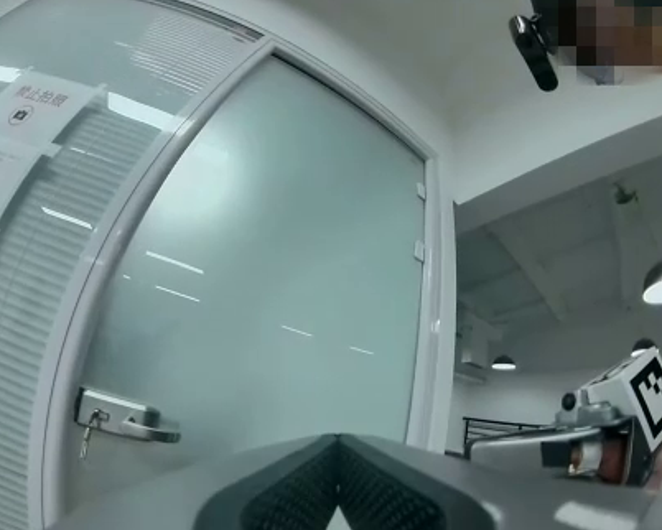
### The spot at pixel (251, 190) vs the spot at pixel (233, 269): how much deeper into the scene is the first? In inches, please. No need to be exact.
4 inches

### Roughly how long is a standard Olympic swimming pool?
An Olympic swimming pool is 50 metres long.

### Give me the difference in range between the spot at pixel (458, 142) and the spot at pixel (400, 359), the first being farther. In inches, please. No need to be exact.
27 inches

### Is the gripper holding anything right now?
No, nothing can be seen between its dark jaws.

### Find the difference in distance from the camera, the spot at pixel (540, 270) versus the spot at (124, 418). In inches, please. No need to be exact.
112 inches

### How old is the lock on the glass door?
Can't tell from the photo.

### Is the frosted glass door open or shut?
It looks shut.

